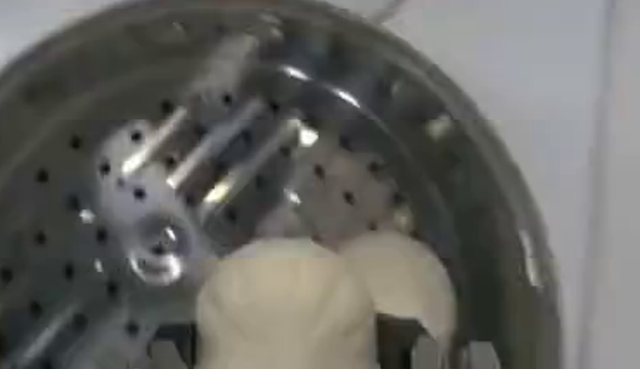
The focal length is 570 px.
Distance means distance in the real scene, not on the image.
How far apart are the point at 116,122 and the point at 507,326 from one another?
224mm

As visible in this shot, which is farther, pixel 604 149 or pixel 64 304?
pixel 604 149

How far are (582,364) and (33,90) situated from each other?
19.19 inches

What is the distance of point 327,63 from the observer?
0.300 m

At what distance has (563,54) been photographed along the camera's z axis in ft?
1.916

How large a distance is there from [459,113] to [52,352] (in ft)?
0.771

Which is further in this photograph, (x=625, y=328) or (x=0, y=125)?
(x=625, y=328)

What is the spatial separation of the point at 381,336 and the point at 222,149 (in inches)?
6.05

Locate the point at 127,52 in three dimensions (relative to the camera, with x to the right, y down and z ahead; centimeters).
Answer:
(-9.7, -6.6, 27.5)

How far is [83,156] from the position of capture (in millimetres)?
285

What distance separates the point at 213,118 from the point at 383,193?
0.102 meters

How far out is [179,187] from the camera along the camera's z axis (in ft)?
0.971

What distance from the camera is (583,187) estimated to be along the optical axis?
55.6cm

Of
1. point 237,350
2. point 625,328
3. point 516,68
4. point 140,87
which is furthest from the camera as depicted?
point 516,68

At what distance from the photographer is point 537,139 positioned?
0.557 meters

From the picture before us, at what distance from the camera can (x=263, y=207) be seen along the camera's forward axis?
307 millimetres

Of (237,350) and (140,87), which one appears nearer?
(237,350)

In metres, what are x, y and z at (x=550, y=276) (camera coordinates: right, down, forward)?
(0.112, 0.045, 0.287)

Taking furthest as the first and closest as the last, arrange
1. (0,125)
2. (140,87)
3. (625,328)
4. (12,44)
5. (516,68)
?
(516,68) → (625,328) → (12,44) → (140,87) → (0,125)

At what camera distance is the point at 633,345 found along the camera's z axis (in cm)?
49.9

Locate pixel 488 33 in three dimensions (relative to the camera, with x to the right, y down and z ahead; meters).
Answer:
(0.160, -0.144, 0.566)

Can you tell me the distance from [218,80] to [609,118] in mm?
391

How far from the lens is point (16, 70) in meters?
0.243
